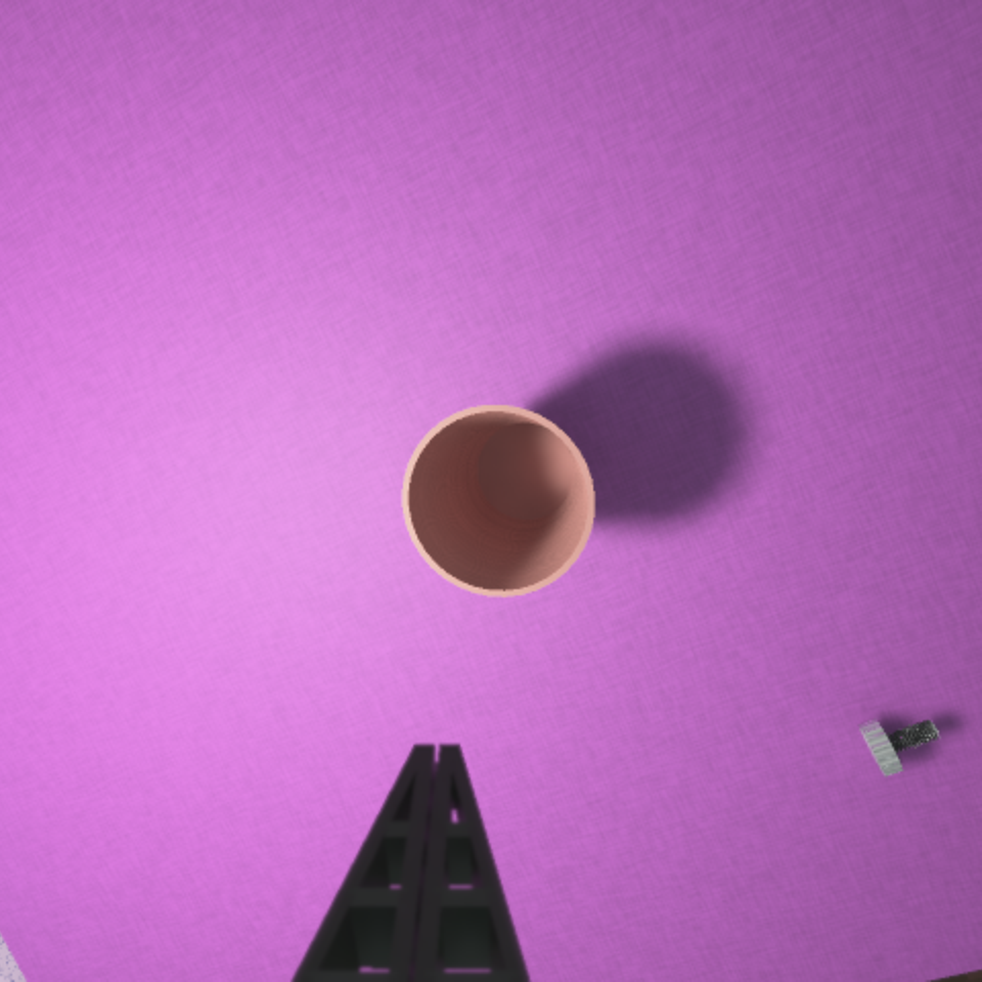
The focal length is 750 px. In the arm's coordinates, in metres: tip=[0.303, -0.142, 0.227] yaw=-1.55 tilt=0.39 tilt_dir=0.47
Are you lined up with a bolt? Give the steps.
Bolt: at (895, 741)
Spot straight below the gripper: (576, 473)
Error right in the picture ~ 0.175 m
Error up in the picture ~ -0.144 m
Picture right, in the arm's axes = (cos(yaw), sin(yaw)) = (cos(-1.55), sin(-1.55)) = (0.021, -1.000)
Picture up, in the arm's axes = (-sin(yaw), cos(yaw)) = (1.000, 0.021)
Move = error right * picture right + error up * picture up = 0.175 * (0.021, -1.000) + (-0.144) * (1.000, 0.021) = (-0.140, -0.178) m
Goal = tip + move = (0.303, -0.142) + (-0.140, -0.178) = (0.163, -0.320) m
Distance to move = sqrt((-0.140)**2 + (-0.178)**2) = 0.226 m
Lined up (within 0.02 m)? 0.226 >= 0.02, so no
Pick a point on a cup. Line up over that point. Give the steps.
Cup: at (498, 500)
Spot straight below the gripper: (576, 473)
Error right in the picture ~ -0.046 m
Error up in the picture ~ -0.020 m
Picture right, in the arm's axes = (cos(yaw), sin(yaw)) = (cos(-1.55), sin(-1.55)) = (0.021, -1.000)
Picture up, in the arm's axes = (-sin(yaw), cos(yaw)) = (1.000, 0.021)
Move = error right * picture right + error up * picture up = -0.046 * (0.021, -1.000) + (-0.020) * (1.000, 0.021) = (-0.021, 0.046) m
Goal = tip + move = (0.303, -0.142) + (-0.021, 0.046) = (0.282, -0.096) m
Distance to move = sqrt((-0.021)**2 + 0.046**2) = 0.051 m
Lined up before the move (within 0.02 m)? 0.051 >= 0.02, so no
